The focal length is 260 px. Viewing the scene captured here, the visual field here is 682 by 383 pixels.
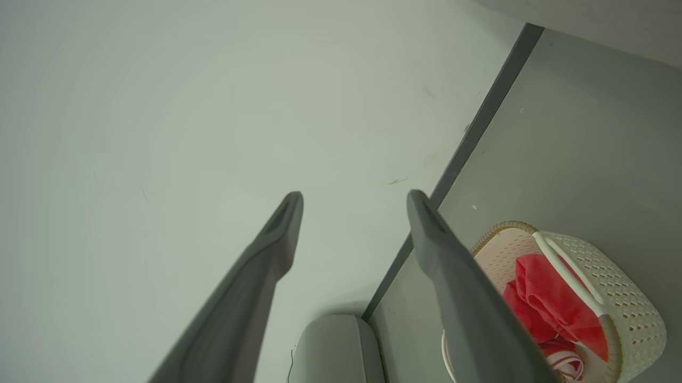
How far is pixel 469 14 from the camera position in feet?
1.58

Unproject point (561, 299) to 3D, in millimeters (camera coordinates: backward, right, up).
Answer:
(-321, 273, -141)

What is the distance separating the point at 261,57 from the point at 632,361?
0.64 meters

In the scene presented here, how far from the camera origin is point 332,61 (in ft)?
1.62

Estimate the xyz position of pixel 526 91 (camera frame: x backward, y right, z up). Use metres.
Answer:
(-0.540, 0.381, 0.202)

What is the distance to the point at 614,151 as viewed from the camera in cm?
37.5

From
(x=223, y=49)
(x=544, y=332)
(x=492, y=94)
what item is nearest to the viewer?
(x=544, y=332)

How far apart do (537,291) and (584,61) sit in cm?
39.3

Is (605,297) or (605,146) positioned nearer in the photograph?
(605,297)

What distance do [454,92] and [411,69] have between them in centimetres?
12.0

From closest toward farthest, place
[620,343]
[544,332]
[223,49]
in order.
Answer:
[620,343]
[544,332]
[223,49]

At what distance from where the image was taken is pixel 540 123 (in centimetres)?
50.2

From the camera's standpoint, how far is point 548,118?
19.09 inches

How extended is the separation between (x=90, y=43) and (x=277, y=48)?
294 mm

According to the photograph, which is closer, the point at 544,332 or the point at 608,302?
the point at 608,302

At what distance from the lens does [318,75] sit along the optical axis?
0.50 m

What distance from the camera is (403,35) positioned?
19.33 inches

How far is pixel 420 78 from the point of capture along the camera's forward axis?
0.54 metres

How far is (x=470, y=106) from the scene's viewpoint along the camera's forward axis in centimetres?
60.9

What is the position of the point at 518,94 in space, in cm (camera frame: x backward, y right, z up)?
(-56.0, 37.6, 20.2)

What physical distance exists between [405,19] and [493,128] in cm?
32.1

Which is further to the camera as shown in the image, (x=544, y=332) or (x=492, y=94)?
(x=492, y=94)

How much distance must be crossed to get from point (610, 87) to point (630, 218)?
20.4 cm
